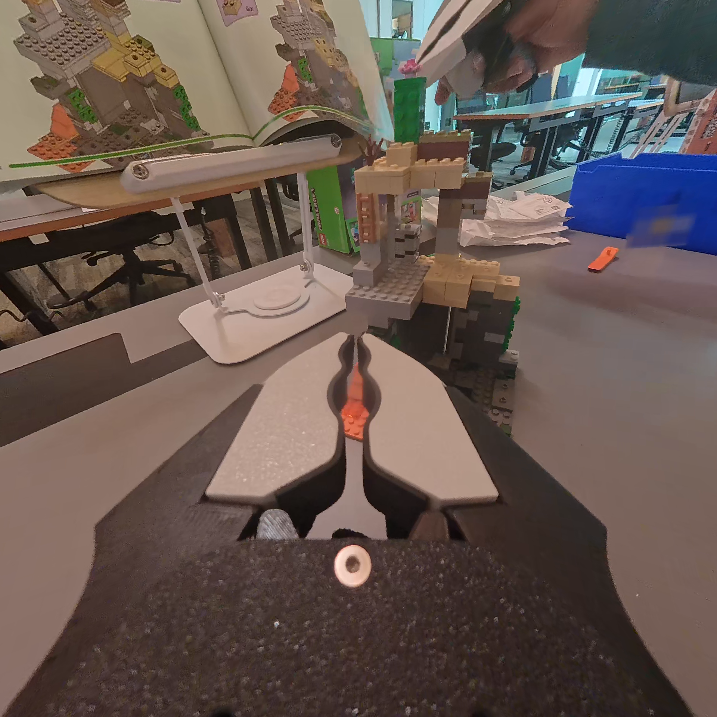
- How far back from the lens is the point at 92,382?
Options: 449 mm | 312 mm | 648 mm | 933 mm
- 312 mm
- How far back from the lens is the point at 27,18?
Options: 327 mm | 203 mm
- 203 mm
- How far back from the lens is the point at 638,123?
Options: 2656 mm | 10741 mm | 6742 mm | 4231 mm
- 4231 mm
- How far back from the lens is the point at 543,429?
Options: 624 mm | 229 mm | 139 mm | 378 mm
- 229 mm
- How far back from the lens is the point at 451,422?
Options: 21 mm | 10 mm | 41 mm | 82 mm
- 82 mm
